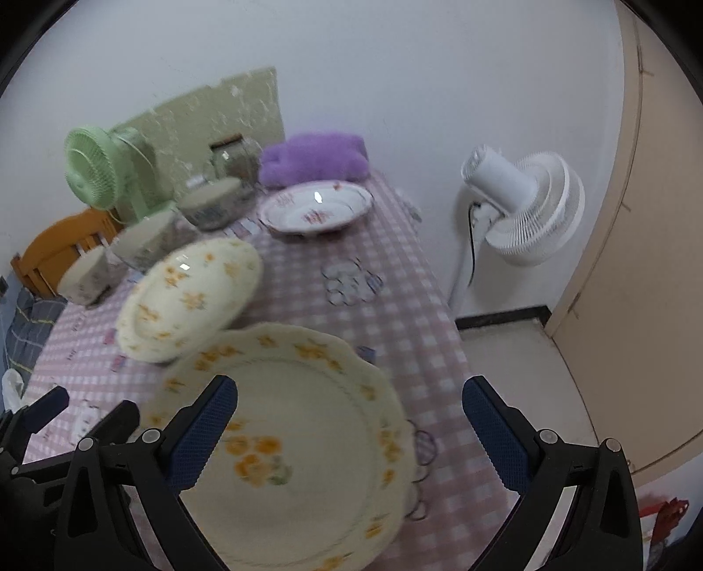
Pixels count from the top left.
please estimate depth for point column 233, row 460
about 169 millimeters
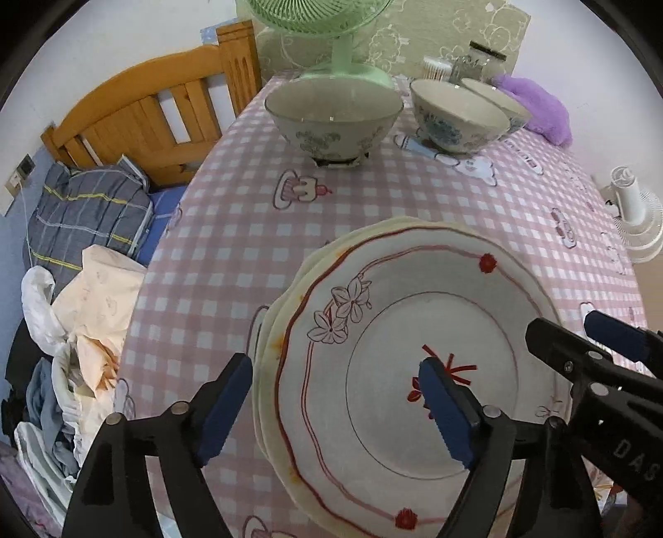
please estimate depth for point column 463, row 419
about 66 millimeters
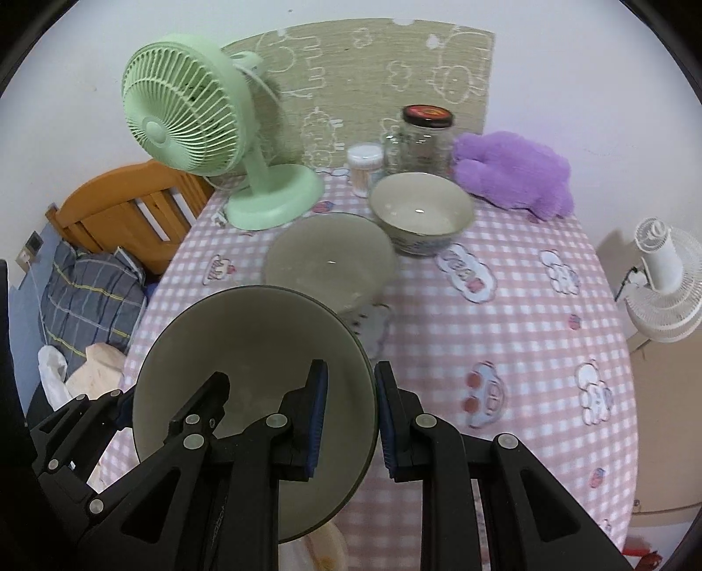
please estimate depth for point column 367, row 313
about 295 millimeters
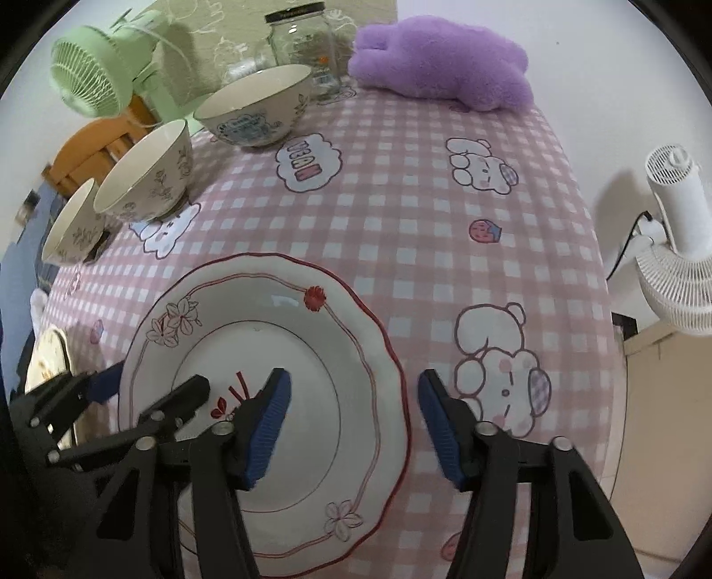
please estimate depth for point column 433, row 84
about 226 millimeters
